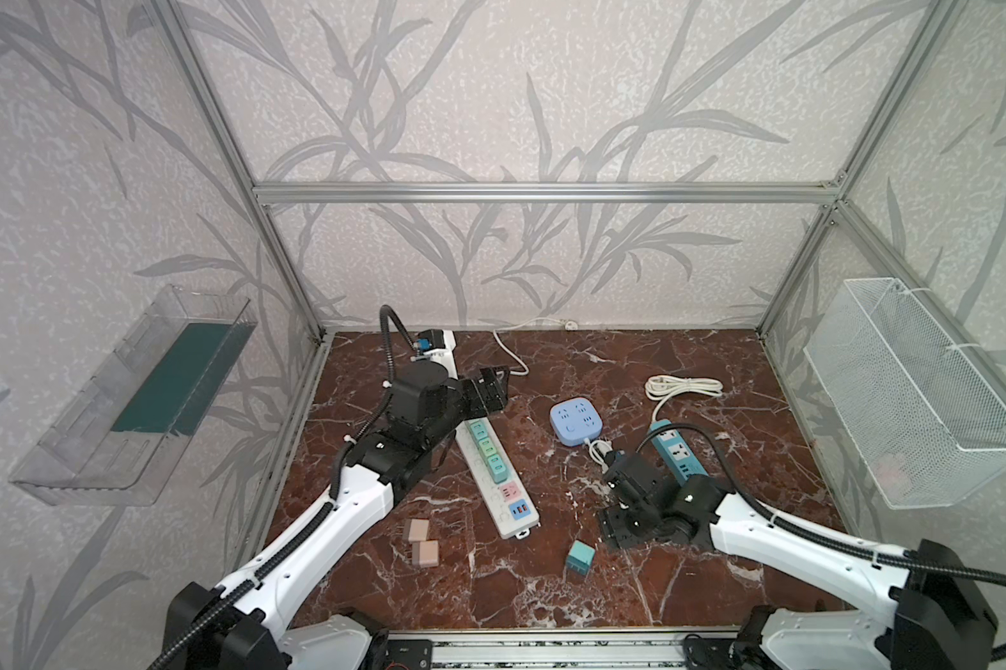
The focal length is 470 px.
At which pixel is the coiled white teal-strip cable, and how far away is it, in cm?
(660, 387), 109.9 cm
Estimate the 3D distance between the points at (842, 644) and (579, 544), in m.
0.42
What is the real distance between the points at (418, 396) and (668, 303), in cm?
87.7
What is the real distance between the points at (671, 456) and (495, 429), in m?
0.37
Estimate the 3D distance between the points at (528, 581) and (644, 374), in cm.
55.5
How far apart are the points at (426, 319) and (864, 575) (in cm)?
106.8
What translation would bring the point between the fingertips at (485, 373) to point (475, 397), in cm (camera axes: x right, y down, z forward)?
-0.6, 3.4, -10.1
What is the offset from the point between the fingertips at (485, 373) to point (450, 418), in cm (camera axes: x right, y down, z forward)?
-3.8, 6.2, -13.2
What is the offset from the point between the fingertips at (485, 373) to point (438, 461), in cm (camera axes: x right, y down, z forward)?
-6.2, 13.0, -9.2
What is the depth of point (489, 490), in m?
0.93
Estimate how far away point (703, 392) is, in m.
1.10
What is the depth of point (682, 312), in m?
1.27
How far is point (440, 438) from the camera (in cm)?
64.1
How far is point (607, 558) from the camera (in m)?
0.87
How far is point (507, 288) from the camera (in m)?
1.20
